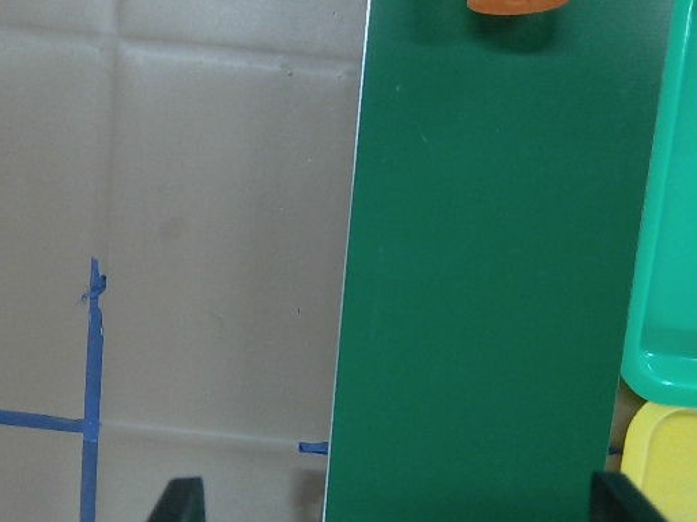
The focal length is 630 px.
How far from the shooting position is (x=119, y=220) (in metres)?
0.400

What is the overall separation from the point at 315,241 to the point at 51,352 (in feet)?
0.617

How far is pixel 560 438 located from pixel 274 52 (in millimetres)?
276

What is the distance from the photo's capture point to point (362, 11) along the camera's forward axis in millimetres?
380

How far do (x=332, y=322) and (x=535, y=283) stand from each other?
13.5 cm

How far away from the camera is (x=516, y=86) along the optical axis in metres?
0.313

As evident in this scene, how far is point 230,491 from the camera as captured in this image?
1.385 ft

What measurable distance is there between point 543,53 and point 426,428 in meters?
0.201

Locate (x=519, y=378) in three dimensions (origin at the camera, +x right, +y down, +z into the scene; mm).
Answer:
(90, 62, 334)

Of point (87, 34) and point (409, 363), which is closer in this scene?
point (409, 363)

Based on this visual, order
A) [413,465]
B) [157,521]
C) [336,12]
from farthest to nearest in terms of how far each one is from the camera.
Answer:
[336,12]
[413,465]
[157,521]

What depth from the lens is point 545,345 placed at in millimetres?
331

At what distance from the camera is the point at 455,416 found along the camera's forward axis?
33.7 cm

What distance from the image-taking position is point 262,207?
1.301 feet

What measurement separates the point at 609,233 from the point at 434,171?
0.310ft

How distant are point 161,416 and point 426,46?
0.284 m

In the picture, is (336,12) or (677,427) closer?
(336,12)

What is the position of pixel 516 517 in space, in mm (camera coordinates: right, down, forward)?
(92, 140, 344)

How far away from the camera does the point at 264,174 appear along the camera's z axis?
394 mm

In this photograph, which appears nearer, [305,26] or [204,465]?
[305,26]

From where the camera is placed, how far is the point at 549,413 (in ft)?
1.103

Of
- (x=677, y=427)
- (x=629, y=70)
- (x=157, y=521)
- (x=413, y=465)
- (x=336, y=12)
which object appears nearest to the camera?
(x=157, y=521)

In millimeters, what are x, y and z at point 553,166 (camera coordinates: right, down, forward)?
(103, -48, 318)
